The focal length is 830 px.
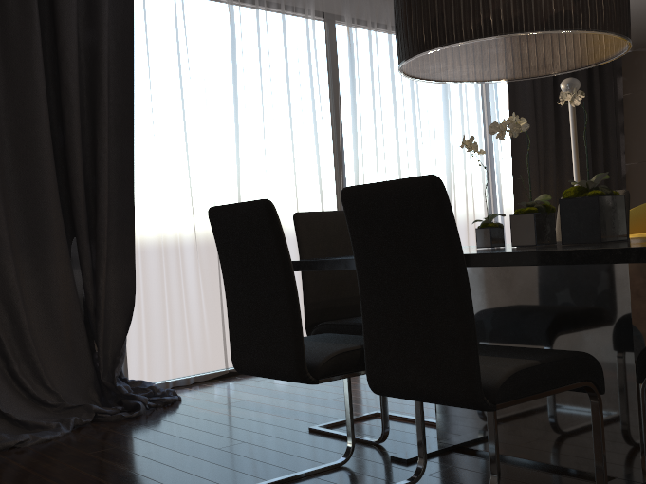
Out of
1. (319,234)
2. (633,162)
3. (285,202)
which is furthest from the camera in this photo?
(633,162)

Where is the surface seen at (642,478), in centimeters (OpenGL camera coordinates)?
(99, -73, -254)

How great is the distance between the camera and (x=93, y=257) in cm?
466

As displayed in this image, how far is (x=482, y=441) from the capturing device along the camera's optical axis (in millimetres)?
3061

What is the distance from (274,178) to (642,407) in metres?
3.64

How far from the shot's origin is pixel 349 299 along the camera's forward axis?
3776mm

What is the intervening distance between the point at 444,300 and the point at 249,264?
2.73 ft

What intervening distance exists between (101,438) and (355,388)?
143cm

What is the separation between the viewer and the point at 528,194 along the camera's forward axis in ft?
23.3

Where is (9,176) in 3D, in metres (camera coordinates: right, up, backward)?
(-1.60, 0.33, -4.30)

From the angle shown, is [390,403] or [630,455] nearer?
[630,455]

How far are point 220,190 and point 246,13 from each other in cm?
121

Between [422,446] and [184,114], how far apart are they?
3.01 m

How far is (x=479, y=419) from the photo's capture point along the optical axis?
121 inches

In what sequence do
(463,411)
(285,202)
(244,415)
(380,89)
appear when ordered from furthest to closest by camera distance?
(380,89) → (285,202) → (244,415) → (463,411)

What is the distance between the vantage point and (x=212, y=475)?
3059 mm

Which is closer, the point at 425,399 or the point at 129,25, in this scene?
the point at 425,399

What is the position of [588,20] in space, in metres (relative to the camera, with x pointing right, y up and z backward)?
(0.82, 0.68, -2.55)

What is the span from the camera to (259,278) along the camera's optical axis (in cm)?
259

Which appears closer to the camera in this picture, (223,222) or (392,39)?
(223,222)

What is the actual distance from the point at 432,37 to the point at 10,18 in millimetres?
2576

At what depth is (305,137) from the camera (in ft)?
19.4

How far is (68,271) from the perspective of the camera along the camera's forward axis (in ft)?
14.7
